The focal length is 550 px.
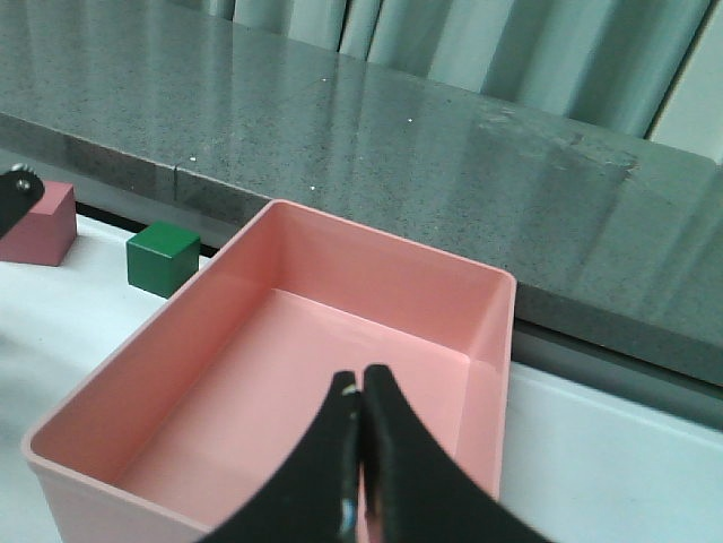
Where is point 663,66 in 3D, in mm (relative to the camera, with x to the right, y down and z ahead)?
(540, -339, 991)

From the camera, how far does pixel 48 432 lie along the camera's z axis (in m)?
0.291

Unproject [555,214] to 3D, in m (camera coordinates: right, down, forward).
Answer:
(0.234, -0.052, 0.663)

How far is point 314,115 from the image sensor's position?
30.46 inches

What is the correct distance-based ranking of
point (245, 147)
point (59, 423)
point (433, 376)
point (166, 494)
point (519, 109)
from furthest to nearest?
point (519, 109) → point (245, 147) → point (433, 376) → point (166, 494) → point (59, 423)

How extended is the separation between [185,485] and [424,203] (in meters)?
0.371

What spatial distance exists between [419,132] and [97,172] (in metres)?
0.436

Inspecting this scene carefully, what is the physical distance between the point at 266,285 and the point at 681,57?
2.865ft

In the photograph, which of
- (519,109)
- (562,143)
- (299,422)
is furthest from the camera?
(519,109)

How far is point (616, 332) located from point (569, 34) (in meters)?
0.709

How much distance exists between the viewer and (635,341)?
0.513 m

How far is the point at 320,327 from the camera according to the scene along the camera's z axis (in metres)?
0.541

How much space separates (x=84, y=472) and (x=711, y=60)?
109.0 cm

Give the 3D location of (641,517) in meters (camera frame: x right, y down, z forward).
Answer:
(0.222, 0.203, 0.440)

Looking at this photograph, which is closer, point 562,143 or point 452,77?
point 562,143

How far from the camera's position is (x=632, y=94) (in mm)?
1036

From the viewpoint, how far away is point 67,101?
0.634m

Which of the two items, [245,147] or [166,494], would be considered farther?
[245,147]

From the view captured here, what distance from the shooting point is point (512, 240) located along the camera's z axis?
1.912 ft

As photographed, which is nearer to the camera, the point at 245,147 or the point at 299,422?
the point at 299,422

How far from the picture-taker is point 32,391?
42.5 centimetres

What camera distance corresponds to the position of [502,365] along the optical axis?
410mm

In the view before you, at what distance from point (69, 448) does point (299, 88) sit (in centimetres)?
66.0
